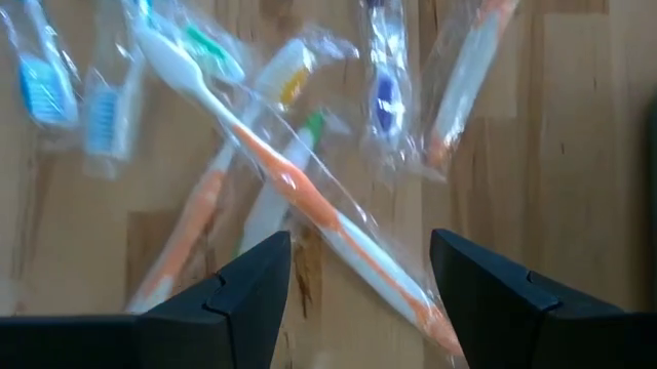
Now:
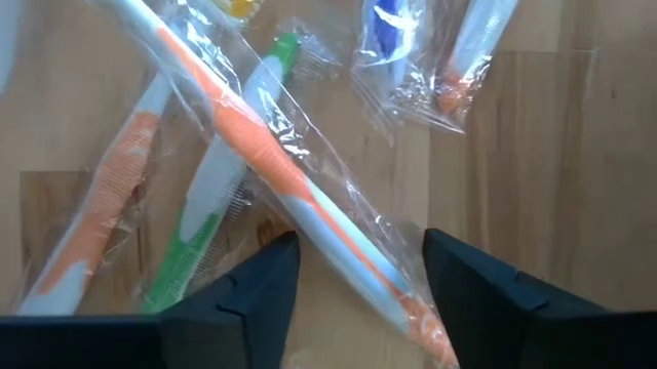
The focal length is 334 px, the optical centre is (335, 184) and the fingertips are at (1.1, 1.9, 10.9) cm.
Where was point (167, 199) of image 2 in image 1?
[228, 232]
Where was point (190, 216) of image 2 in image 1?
[246, 244]
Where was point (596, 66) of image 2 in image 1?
[548, 126]
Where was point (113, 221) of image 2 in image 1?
[192, 247]
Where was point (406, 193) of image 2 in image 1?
[404, 226]
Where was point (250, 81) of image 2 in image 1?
[288, 148]
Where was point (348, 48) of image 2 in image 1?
[358, 123]
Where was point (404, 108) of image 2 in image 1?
[401, 165]
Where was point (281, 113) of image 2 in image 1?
[311, 169]
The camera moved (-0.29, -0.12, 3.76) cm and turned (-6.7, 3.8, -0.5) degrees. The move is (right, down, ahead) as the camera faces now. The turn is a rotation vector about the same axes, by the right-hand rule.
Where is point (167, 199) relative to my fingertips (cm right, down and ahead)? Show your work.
Same point in image 1: (228, 232)
Lens distortion: small
Without the rotation = (228, 232) rotated by (6.7, -3.8, 0.5) degrees = (204, 192)
Shift in x = 204 - 167 = 37 px
Pixels from centre = 204 - 335 = -131 px
Depth = (focal length × move right - pixels from centre × move ahead) / shift = (334 × (-0.29) - (-131) × 3.76) / 37 = (-96.86 - (-492.56)) / 37 = 395.7 / 37 = 10.7 cm
Right of the camera = (x - centre x) × depth / focal length = (167 - 335) × 10.7 / 334 = -5.4 cm
Down from the camera = (y - centre y) × depth / focal length = (199 - 184) × 10.7 / 334 = 0.5 cm
Offset = (right, down, depth) - fingertips = (-5.4, 0.5, 10.7) - (1.1, 1.9, 10.9) = (-6.5, -1.4, -0.2) cm
If I closed now, would that point be between the fingertips? no
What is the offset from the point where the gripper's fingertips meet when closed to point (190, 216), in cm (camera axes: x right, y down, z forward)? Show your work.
Same point in image 1: (246, 244)
Lens distortion: small
Without the rotation = (246, 244) rotated by (6.7, -3.8, 0.5) degrees = (223, 204)
Shift in x = 223 - 190 = 33 px
Pixels from centre = 223 - 335 = -112 px
Depth = (focal length × move right - pixels from centre × move ahead) / shift = (334 × (-0.29) - (-112) × 3.76) / 33 = (-96.86 - (-421.12)) / 33 = 324.26 / 33 = 9.8 cm
Right of the camera = (x - centre x) × depth / focal length = (190 - 335) × 9.8 / 334 = -4.3 cm
Down from the camera = (y - centre y) × depth / focal length = (216 - 184) × 9.8 / 334 = 0.9 cm
Offset = (right, down, depth) - fingertips = (-4.3, 0.9, 9.8) - (1.1, 1.9, 10.9) = (-5.4, -1.0, -1.1) cm
If I closed now, would that point be between the fingertips? no
